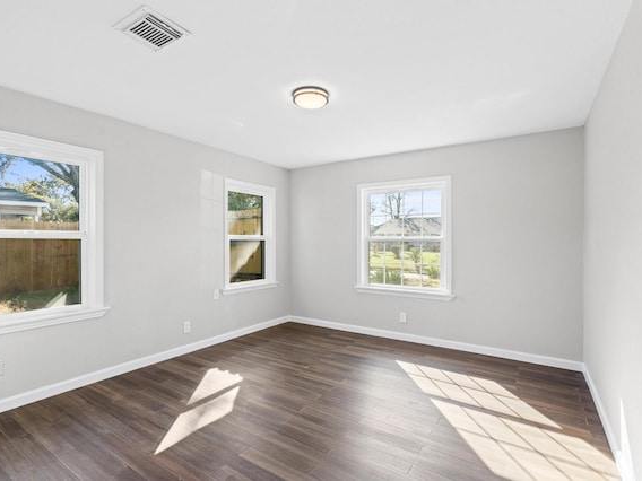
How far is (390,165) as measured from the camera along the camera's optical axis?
467cm

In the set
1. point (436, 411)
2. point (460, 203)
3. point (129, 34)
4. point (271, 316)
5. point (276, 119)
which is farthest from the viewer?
point (271, 316)

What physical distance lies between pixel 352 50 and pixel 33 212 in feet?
9.56

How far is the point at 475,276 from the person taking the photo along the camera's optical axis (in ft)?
13.3

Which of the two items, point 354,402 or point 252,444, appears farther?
point 354,402

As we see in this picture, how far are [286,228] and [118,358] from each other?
291cm

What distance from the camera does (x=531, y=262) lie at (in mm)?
3704

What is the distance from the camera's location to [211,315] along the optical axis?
440 centimetres

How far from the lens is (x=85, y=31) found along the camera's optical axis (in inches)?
81.4

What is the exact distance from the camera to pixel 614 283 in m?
2.10

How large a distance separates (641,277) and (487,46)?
5.07ft

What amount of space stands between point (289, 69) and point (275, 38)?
0.36 metres

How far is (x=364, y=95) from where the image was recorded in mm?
2846

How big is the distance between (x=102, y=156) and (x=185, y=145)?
96 centimetres

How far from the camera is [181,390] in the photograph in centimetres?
311

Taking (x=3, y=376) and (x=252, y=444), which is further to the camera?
(x=3, y=376)

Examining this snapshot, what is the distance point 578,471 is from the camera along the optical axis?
1.98 meters

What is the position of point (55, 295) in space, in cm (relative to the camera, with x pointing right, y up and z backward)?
(-233, -48, -316)

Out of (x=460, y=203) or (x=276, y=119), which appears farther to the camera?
(x=460, y=203)

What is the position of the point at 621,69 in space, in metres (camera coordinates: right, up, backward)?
(1.73, 0.99, -1.97)

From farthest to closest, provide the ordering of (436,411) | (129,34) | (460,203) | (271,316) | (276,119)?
(271,316), (460,203), (276,119), (436,411), (129,34)

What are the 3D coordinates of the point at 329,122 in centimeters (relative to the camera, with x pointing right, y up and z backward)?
(9, 118, -348)

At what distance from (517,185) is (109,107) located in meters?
4.13
